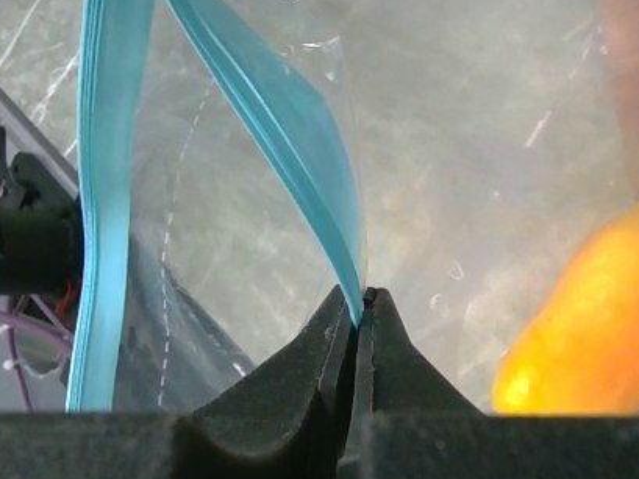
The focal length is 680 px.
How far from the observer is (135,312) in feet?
1.608

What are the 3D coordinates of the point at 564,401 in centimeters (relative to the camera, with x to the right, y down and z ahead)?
(8.7, 5.7, 23.4)

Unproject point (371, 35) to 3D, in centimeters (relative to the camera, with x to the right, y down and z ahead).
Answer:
(2.9, -11.5, 37.4)

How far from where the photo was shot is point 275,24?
0.418 m

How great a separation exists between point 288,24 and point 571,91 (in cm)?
18.5

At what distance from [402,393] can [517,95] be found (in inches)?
10.43

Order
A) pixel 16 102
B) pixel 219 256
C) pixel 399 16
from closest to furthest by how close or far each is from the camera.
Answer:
pixel 399 16
pixel 219 256
pixel 16 102

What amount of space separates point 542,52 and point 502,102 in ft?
0.099

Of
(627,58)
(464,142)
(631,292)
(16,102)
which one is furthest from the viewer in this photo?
(16,102)

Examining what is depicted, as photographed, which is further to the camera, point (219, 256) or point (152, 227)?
point (152, 227)

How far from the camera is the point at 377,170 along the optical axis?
1.212 feet

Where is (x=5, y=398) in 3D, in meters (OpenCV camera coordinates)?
(-0.258, 0.131, 0.591)

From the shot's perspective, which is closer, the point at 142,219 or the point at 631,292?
the point at 631,292

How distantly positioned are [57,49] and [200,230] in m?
0.229

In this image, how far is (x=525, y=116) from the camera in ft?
1.039

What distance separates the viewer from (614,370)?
231 mm

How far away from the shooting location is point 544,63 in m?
0.312

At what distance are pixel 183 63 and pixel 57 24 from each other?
6.51 inches

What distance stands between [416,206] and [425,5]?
0.108m

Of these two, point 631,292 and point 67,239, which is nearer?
point 631,292

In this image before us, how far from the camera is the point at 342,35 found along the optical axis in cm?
38.7

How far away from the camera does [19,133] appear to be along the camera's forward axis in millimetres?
590

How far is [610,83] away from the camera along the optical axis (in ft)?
0.959
